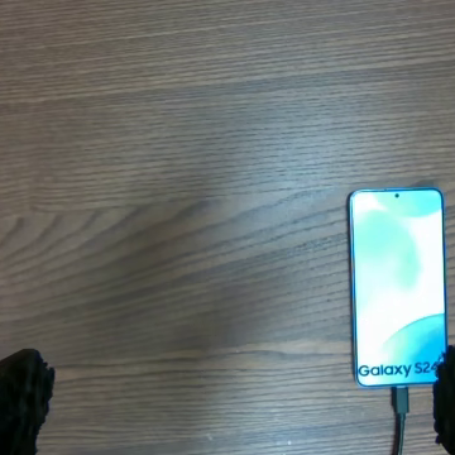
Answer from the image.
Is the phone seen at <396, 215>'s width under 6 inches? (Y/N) Y.
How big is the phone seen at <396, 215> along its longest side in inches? 6.2 inches.
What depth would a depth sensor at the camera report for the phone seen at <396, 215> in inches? 12.8 inches.
